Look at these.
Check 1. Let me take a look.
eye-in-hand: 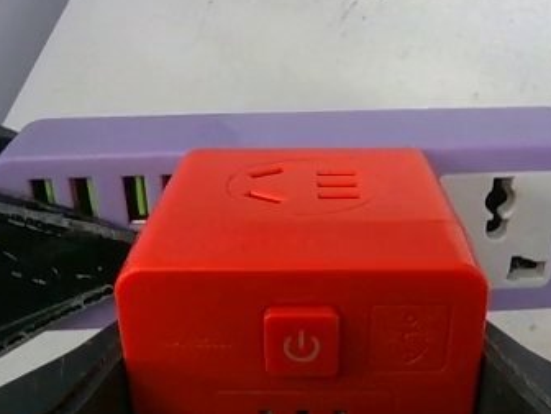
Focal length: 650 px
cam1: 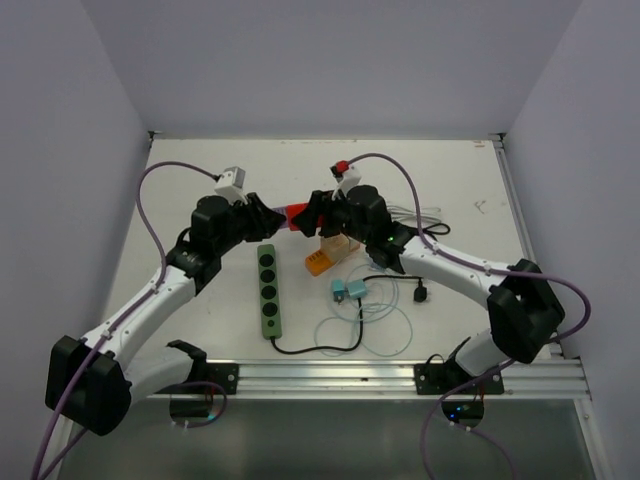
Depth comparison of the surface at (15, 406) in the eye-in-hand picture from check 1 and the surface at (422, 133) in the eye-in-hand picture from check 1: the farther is the surface at (422, 133) in the eye-in-hand picture from check 1.
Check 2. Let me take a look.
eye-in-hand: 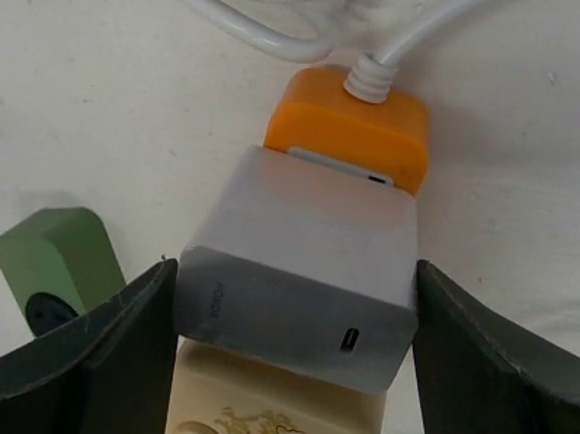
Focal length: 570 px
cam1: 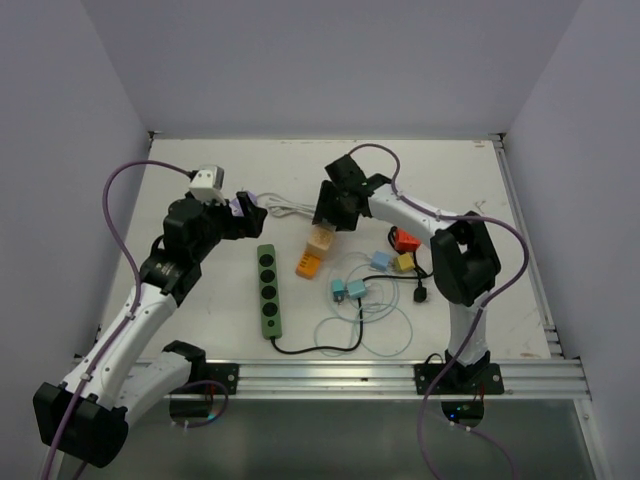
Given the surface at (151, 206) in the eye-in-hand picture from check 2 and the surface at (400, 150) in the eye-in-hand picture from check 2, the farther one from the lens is the surface at (151, 206) in the eye-in-hand picture from check 2.
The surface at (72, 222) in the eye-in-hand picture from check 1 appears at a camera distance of 6 in.
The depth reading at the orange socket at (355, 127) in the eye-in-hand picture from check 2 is 6 in.
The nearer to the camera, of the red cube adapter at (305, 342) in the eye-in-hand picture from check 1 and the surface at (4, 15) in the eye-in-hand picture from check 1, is the red cube adapter at (305, 342) in the eye-in-hand picture from check 1.
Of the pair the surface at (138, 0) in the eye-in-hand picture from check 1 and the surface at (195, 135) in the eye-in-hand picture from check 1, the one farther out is the surface at (138, 0) in the eye-in-hand picture from check 1.
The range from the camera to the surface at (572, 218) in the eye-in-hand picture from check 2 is 7 in.
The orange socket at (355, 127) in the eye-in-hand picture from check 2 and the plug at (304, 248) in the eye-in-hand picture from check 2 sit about 2 in from each other.
